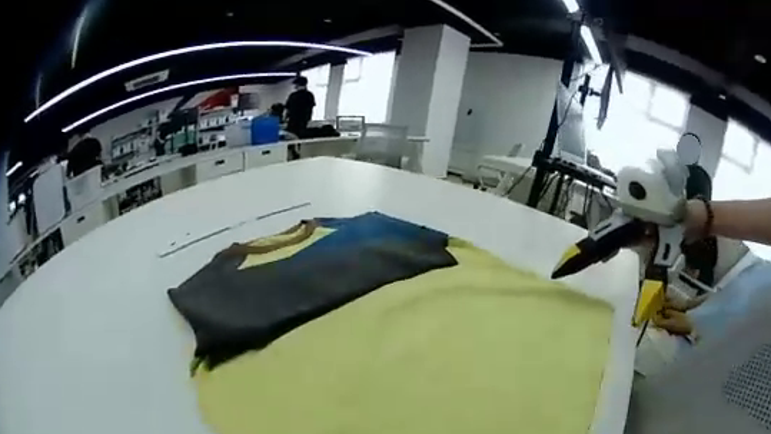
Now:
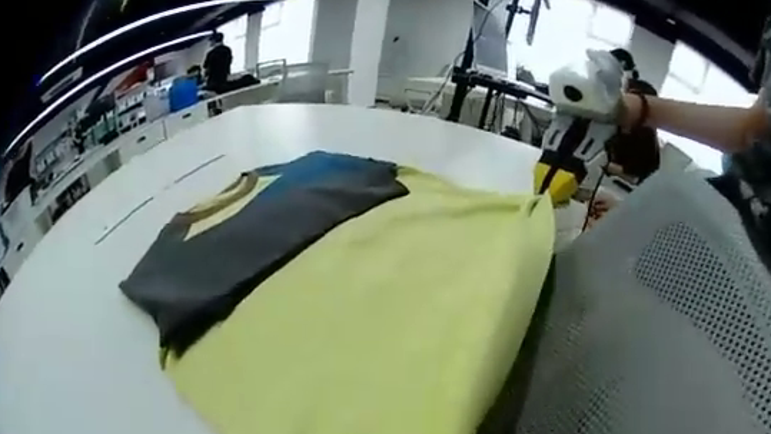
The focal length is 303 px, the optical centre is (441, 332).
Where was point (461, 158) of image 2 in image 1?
[552, 252]
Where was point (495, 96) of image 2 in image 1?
[567, 181]
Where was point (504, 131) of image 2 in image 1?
[571, 216]
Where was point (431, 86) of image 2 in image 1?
[504, 166]
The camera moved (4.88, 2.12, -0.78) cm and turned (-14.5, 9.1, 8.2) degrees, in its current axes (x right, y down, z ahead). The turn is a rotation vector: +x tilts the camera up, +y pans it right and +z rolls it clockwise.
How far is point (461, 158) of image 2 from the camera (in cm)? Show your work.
Same point in image 1: (552, 252)
Lens distortion: too large to triangulate
Depth ~ 43.6 cm
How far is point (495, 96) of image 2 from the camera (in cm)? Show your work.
Same point in image 1: (567, 181)
Lens distortion: too large to triangulate
Depth ~ 142.5 cm
